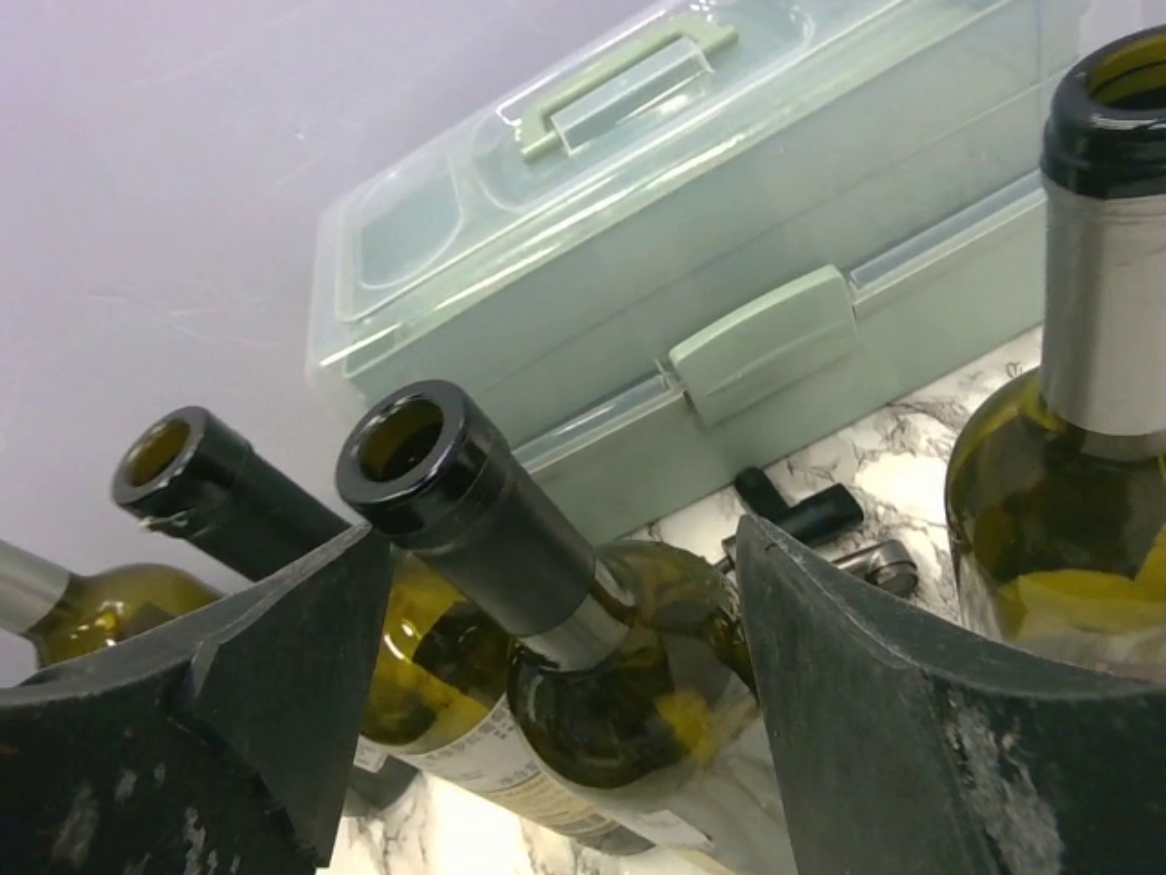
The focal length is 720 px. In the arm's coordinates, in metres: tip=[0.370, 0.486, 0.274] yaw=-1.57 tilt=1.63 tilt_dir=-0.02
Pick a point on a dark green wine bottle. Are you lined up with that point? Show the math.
Dark green wine bottle: pixel (629, 688)
Going straight down, the gripper lands at: (560, 536)
Gap right in the image ~ -0.003 m
Gap up in the image ~ -0.014 m
Image right, in the arm's axes = (cos(yaw), sin(yaw)) = (cos(-1.57), sin(-1.57)) = (0.001, -1.000)
Image up, in the arm's axes = (-sin(yaw), cos(yaw)) = (1.000, 0.001)
Move = gap right * image right + gap up * image up = -0.003 * (0.001, -1.000) + (-0.014) * (1.000, 0.001) = (-0.014, 0.003) m
New position = tip + move = (0.370, 0.486) + (-0.014, 0.003) = (0.356, 0.489) m
Distance to move = sqrt((-0.014)**2 + 0.003**2) = 0.014 m
Lined up (within 0.02 m)? 0.014 < 0.02, so yes
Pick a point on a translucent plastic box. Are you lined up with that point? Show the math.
Translucent plastic box: pixel (625, 254)
Going straight down, the gripper lands at: (560, 536)
Gap right in the image ~ 0.000 m
Gap up in the image ~ 0.194 m
Image right, in the arm's axes = (cos(yaw), sin(yaw)) = (cos(-1.57), sin(-1.57)) = (0.001, -1.000)
Image up, in the arm's axes = (-sin(yaw), cos(yaw)) = (1.000, 0.001)
Move = gap right * image right + gap up * image up = 0.000 * (0.001, -1.000) + 0.194 * (1.000, 0.001) = (0.194, 0.000) m
New position = tip + move = (0.370, 0.486) + (0.194, 0.000) = (0.564, 0.486) m
Distance to move = sqrt(0.194**2 + 0.000**2) = 0.194 m
Lined up (within 0.02 m)? 0.194 >= 0.02, so no
